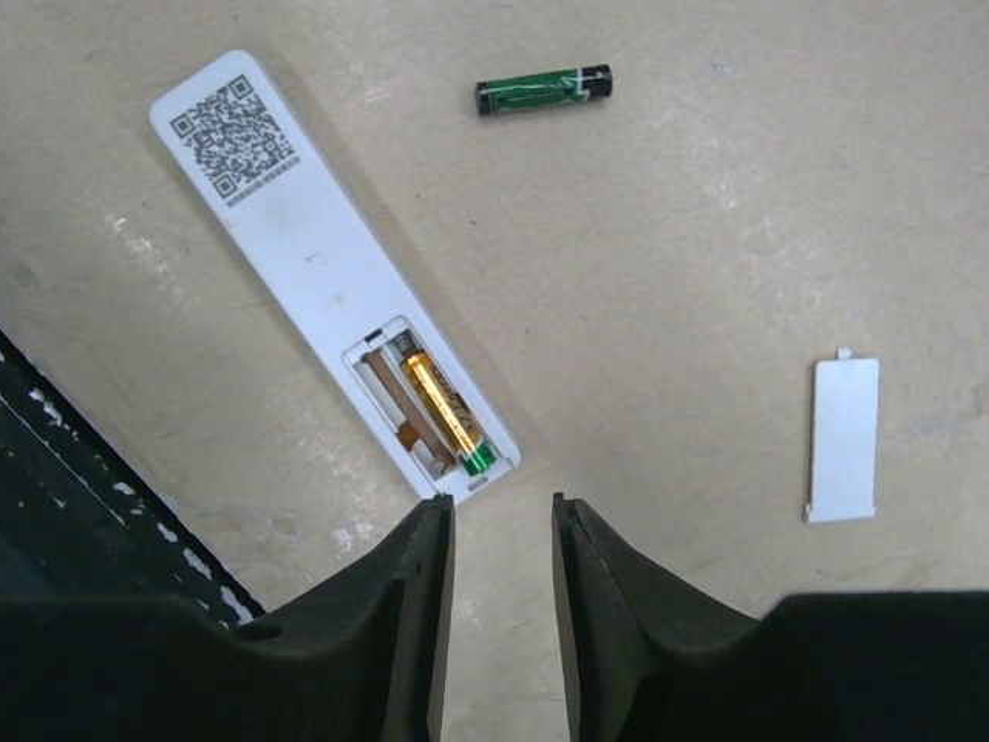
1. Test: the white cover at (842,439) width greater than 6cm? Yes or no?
No
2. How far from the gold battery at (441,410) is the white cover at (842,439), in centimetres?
14.8cm
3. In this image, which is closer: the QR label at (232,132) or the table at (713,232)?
The QR label
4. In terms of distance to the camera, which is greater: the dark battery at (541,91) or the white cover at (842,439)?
The white cover
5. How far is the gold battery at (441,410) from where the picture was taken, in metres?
0.208m
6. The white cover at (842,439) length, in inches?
2.5in
